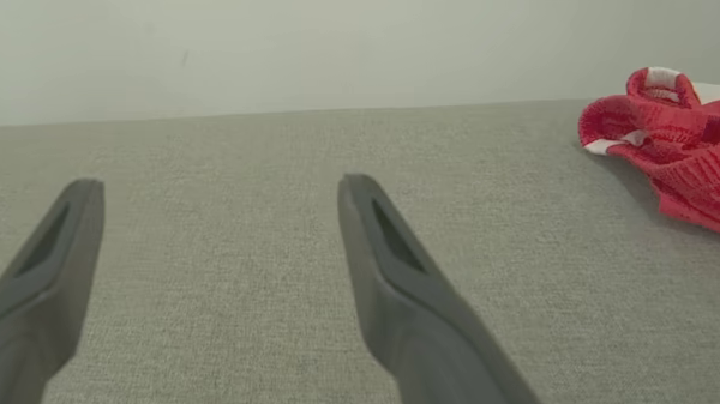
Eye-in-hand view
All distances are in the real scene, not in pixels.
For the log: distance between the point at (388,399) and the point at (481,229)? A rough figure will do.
12 cm.

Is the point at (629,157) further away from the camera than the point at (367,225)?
Yes.

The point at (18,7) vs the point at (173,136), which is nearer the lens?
The point at (173,136).

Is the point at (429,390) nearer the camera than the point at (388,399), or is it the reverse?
The point at (429,390).

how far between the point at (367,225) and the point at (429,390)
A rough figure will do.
3 cm.

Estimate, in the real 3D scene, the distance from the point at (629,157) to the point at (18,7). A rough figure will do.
56 cm.

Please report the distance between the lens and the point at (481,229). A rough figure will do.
32 cm.

